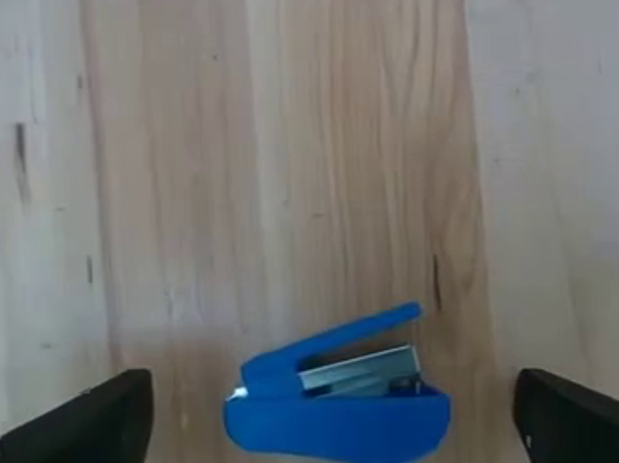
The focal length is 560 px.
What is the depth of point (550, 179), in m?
0.110
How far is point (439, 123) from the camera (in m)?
0.111
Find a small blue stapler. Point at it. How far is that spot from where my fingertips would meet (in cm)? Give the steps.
Where the fingertips would meet: at (340, 393), depth ≈ 11.0 cm
Small blue stapler: at (337, 404), depth ≈ 9.7 cm
Ahead = object depth − fingertip depth = 9.7 − 11.0 = -1.3 cm
Right of the fingertips ≈ -0.2 cm
Down from the fingertips ≈ 0.0 cm
Distance = √(ahead² + right² + down²) = √((-1.3)² + (-0.2)² + 0.0²) = 1.3 cm
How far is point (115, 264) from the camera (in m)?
0.116
